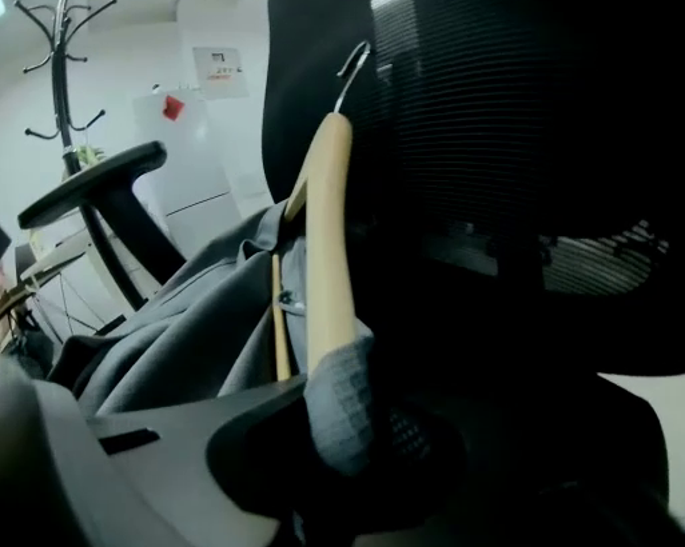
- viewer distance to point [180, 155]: 99 cm
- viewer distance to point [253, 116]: 158 cm
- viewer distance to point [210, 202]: 123 cm
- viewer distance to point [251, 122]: 159 cm
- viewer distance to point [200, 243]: 124 cm
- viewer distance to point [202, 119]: 102 cm
